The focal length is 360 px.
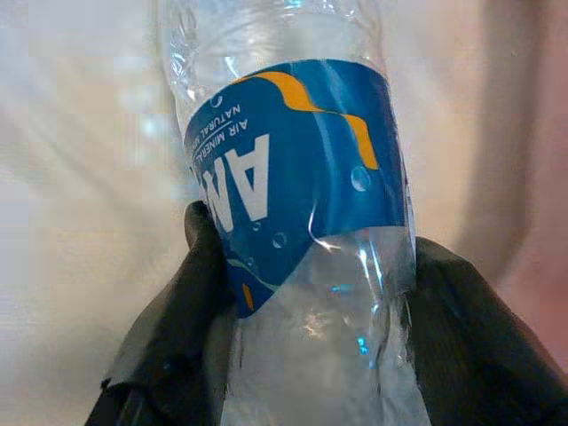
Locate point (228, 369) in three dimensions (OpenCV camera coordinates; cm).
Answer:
(-1.3, 3.4, 7.9)

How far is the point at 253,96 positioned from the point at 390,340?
0.192 ft

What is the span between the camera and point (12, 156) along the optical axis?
108mm

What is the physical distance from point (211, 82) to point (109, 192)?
5.2 centimetres

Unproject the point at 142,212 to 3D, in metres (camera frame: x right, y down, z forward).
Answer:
(-0.045, 0.000, 0.112)

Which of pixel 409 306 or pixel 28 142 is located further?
pixel 28 142

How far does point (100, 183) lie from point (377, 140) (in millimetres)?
87

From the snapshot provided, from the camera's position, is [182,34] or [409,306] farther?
[182,34]

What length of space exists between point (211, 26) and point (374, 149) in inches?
2.04

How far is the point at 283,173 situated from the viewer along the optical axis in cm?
7.2

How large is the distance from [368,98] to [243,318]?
0.05m

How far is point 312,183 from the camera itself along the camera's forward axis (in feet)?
0.23

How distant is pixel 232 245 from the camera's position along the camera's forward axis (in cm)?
7.8

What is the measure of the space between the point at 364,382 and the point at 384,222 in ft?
0.11

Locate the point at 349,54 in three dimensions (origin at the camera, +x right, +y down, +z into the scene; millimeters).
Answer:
(14, -36, 82)

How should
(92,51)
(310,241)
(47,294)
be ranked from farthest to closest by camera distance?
(92,51) > (47,294) > (310,241)

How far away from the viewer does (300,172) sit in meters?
0.07

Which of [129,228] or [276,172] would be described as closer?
[276,172]

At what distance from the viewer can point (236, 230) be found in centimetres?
7.7

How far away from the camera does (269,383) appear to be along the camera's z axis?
79mm

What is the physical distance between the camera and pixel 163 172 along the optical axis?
0.382ft

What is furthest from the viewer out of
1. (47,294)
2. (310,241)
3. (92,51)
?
(92,51)

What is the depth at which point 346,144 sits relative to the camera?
7.2 cm
